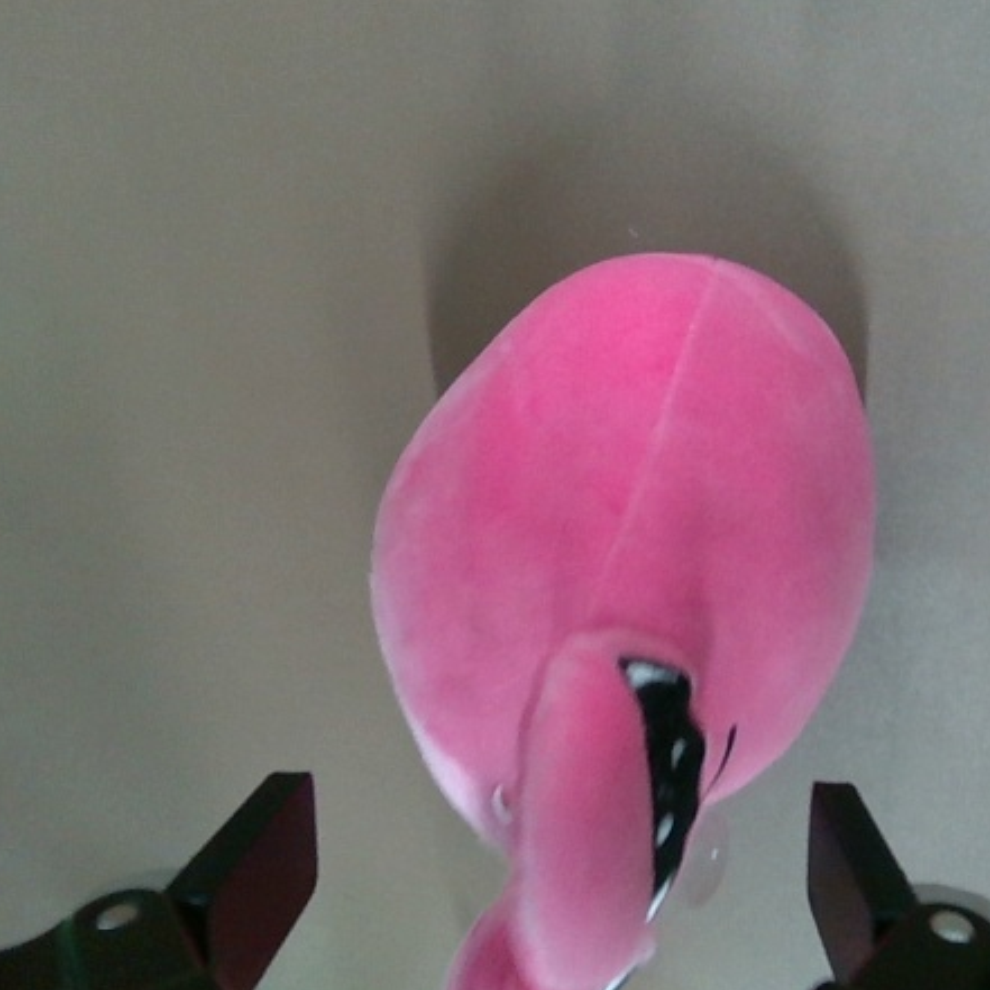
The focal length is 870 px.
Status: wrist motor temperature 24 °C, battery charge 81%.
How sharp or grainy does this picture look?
Slightly soft and grainy
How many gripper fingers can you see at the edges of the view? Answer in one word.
Two
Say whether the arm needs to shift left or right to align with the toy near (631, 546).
Right.
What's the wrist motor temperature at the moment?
The wrist motor temperature is 24 °C.
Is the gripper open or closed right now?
It's open
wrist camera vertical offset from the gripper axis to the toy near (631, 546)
53 mm up.
